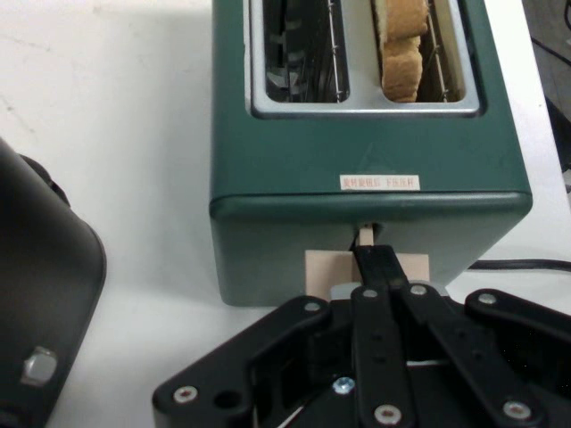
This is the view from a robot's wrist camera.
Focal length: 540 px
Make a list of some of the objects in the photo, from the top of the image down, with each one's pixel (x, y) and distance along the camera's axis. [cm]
bread slice: [397, 20], 19.9 cm
bread slice: [401, 60], 20.6 cm
green toaster: [310, 151], 20.5 cm

